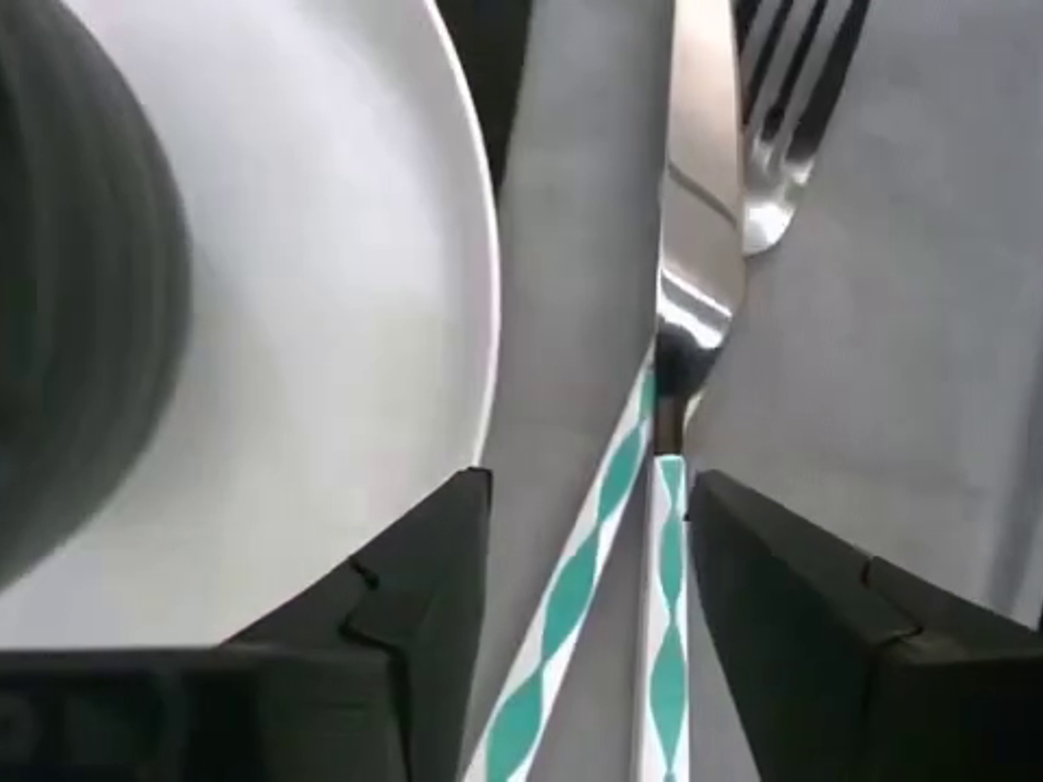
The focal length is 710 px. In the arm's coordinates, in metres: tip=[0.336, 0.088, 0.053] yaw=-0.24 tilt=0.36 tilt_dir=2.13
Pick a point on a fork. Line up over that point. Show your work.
Fork: pixel (794, 87)
Where the gripper would land: (642, 447)
Offset right in the picture ≈ 0.029 m
Offset up in the picture ≈ 0.075 m
Picture right, in the arm's axes = (cos(yaw), sin(yaw)) = (cos(-0.24), sin(-0.24)) = (0.971, -0.238)
Picture up, in the arm's axes = (-sin(yaw), cos(yaw)) = (0.238, 0.971)
Move = offset right × picture right + offset up × picture up = 0.029 × (0.971, -0.238) + 0.075 × (0.238, 0.971) = (0.046, 0.066) m
Goal = tip + move = (0.336, 0.088) + (0.046, 0.066) = (0.382, 0.154) m
Distance to move = √(0.046² + 0.066²) = 0.080 m
Lined up before moving (within 0.02 m)? 0.080 ≥ 0.02, so no
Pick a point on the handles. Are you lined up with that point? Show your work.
Handles: pixel (611, 522)
Where the gripper would land: (642, 447)
Offset right in the picture ≈ -0.006 m
Offset up in the picture ≈ -0.017 m
Picture right, in the arm's axes = (cos(yaw), sin(yaw)) = (cos(-0.24), sin(-0.24)) = (0.971, -0.238)
Picture up, in the arm's axes = (-sin(yaw), cos(yaw)) = (0.238, 0.971)
Move = offset right × picture right + offset up × picture up = -0.006 × (0.971, -0.238) + (-0.017) × (0.238, 0.971) = (-0.010, -0.015) m
Goal = tip + move = (0.336, 0.088) + (-0.010, -0.015) = (0.326, 0.073) m
Distance to move = √((-0.010)² + (-0.015)²) = 0.018 m
Lined up (within 0.02 m)? 0.018 < 0.02, so yes
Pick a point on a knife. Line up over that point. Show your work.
Knife: pixel (698, 131)
Where the gripper would land: (642, 447)
Offset right in the picture ≈ 0.010 m
Offset up in the picture ≈ 0.067 m
Picture right, in the arm's axes = (cos(yaw), sin(yaw)) = (cos(-0.24), sin(-0.24)) = (0.971, -0.238)
Picture up, in the arm's axes = (-sin(yaw), cos(yaw)) = (0.238, 0.971)
Move = offset right × picture right + offset up × picture up = 0.010 × (0.971, -0.238) + 0.067 × (0.238, 0.971) = (0.026, 0.063) m
Goal = tip + move = (0.336, 0.088) + (0.026, 0.063) = (0.362, 0.151) m
Distance to move = √(0.026² + 0.063²) = 0.068 m
Lined up before moving (within 0.02 m)? 0.068 ≥ 0.02, so no
